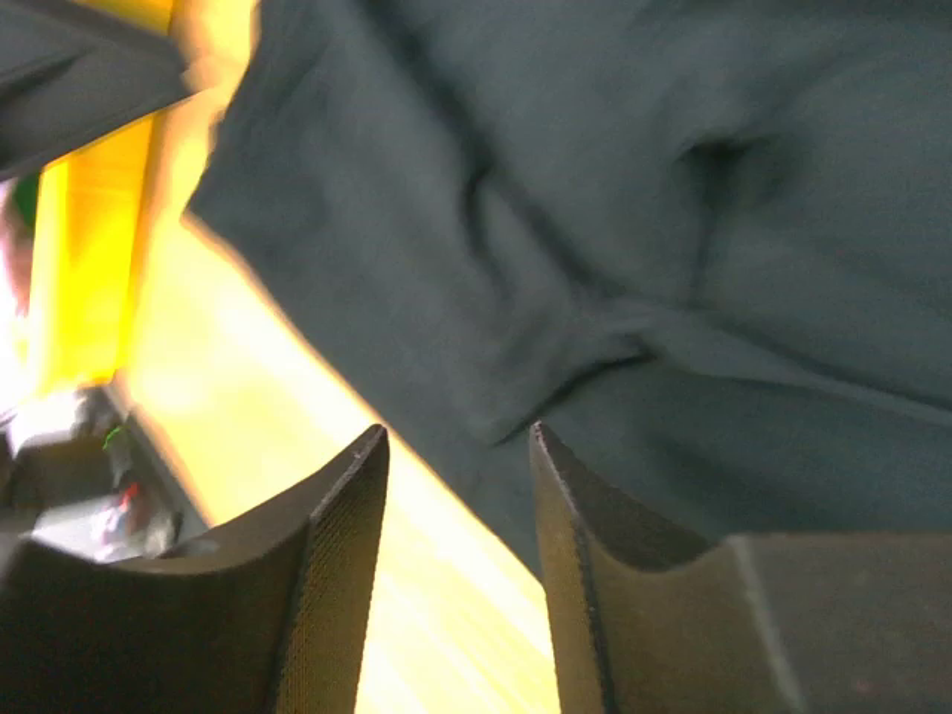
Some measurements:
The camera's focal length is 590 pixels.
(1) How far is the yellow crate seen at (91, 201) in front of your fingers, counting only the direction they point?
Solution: about 9.8 inches
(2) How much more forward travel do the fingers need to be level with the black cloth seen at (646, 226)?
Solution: about 2.5 inches
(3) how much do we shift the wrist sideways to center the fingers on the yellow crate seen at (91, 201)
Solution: left by 9.8 inches
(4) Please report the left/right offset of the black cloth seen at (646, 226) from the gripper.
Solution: right by 2.2 inches
